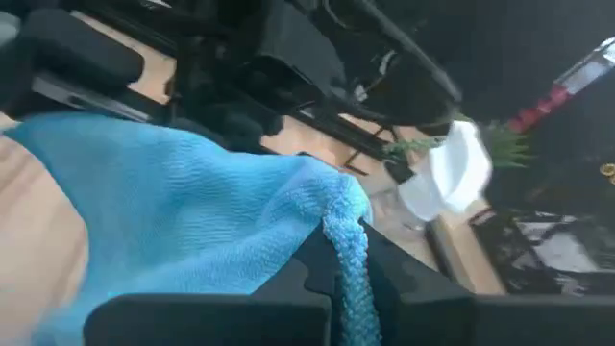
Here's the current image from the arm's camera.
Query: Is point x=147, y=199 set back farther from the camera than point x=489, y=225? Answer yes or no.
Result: No
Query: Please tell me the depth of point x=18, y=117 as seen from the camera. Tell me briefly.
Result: The range from the camera to point x=18, y=117 is 0.137 m.
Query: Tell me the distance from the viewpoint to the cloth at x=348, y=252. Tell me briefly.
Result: Measured from the camera, the cloth at x=348, y=252 is 0.079 m away.
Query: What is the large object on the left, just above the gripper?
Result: It is a light blue cloth.
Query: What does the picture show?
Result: A blurry, tilted view shows a gripper at the bottom edge with a light blue cloth, with black equipment, a green plant and other items on a cluttered surface behind it.
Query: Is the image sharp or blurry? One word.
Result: Blurry
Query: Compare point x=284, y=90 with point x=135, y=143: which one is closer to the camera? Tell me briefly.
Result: Of point x=284, y=90 and point x=135, y=143, the camera is closer to point x=135, y=143.
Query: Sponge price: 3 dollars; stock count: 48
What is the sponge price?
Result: The sponge price is 3 dollars.
